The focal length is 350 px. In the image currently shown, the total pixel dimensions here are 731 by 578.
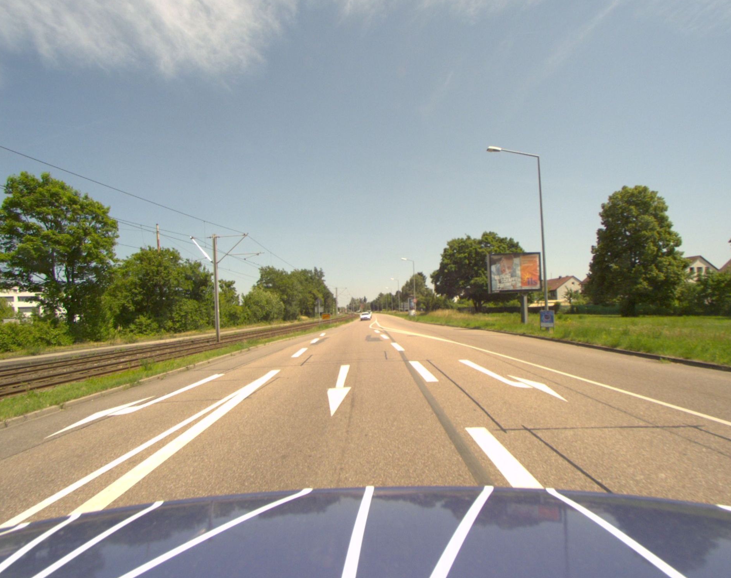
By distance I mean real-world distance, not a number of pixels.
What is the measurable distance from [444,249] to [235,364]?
5587cm

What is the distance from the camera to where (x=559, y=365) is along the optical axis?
32.7 ft

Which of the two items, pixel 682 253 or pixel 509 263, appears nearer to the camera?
pixel 509 263

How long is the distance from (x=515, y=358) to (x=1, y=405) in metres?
14.0

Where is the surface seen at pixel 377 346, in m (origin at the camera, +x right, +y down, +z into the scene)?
(0.56, 2.63, 15.69)

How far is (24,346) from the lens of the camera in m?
20.8

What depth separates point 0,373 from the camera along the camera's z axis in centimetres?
1294

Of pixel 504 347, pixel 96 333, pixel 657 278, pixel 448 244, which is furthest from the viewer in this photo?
pixel 448 244

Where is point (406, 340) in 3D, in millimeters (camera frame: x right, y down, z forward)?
(2344, 2877, 19481)

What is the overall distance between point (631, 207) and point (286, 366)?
43336 millimetres

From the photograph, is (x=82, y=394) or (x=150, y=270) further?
(x=150, y=270)

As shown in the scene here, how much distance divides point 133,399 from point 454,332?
66.0 ft

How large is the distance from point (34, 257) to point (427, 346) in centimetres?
2421

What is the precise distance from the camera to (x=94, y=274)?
27502mm

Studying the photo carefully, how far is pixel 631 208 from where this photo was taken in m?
38.5

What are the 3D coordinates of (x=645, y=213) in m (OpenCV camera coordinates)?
(30.61, -8.14, 38.43)

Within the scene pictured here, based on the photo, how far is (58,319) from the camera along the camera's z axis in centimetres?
2423

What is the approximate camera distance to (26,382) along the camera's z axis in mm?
11113

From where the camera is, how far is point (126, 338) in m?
28.1

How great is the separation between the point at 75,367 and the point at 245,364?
7.61m

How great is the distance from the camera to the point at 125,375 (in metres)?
12.2

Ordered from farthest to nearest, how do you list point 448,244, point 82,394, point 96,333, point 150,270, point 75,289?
point 448,244
point 150,270
point 96,333
point 75,289
point 82,394

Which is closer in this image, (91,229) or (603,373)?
(603,373)
